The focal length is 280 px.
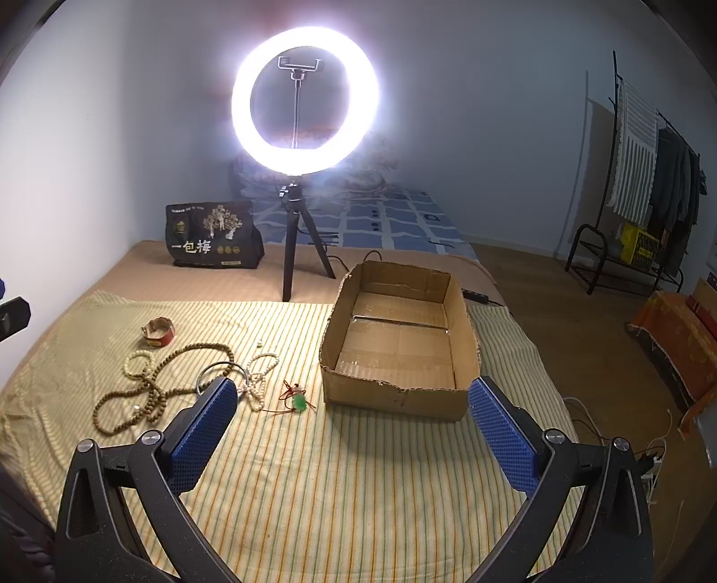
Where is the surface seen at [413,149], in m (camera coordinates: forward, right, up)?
(1.461, 0.367, 0.897)

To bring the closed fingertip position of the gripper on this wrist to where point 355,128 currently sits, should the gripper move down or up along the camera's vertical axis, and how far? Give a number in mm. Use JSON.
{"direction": "up", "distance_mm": 279}

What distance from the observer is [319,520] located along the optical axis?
18.5 centimetres

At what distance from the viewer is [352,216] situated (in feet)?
3.19

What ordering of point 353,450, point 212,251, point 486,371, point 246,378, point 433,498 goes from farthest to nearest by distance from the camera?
point 212,251 → point 486,371 → point 246,378 → point 353,450 → point 433,498

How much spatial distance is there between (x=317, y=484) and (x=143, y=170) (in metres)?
0.91

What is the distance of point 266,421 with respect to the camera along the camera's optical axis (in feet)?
0.89

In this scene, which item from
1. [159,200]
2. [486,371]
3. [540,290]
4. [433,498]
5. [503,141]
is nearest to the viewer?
[433,498]

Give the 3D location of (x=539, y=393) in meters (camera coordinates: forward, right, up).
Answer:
(0.308, 0.264, -0.135)

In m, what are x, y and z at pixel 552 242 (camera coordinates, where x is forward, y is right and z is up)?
(1.653, 1.508, 0.421)

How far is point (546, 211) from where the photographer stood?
154.2 centimetres

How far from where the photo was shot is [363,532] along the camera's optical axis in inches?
6.96

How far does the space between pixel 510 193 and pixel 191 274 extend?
6.047ft

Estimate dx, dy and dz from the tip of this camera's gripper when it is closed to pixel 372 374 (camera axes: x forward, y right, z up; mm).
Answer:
(203, 23, -58)

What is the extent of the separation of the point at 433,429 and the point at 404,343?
13.9cm

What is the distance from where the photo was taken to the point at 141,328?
0.34 metres

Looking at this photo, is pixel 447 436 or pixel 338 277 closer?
pixel 447 436

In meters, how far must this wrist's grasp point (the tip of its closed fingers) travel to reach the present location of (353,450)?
0.17

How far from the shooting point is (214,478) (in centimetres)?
20.5

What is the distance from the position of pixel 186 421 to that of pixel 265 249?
2.070ft

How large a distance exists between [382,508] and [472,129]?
1.82 m

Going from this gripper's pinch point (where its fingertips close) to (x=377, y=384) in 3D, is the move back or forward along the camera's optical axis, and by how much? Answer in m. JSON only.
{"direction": "forward", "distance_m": 0.119}

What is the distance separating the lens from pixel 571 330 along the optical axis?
968 millimetres

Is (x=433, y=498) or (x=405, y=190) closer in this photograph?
(x=433, y=498)

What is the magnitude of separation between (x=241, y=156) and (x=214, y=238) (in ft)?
2.51

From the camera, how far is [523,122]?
1.25m

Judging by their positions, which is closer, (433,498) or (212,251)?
(433,498)
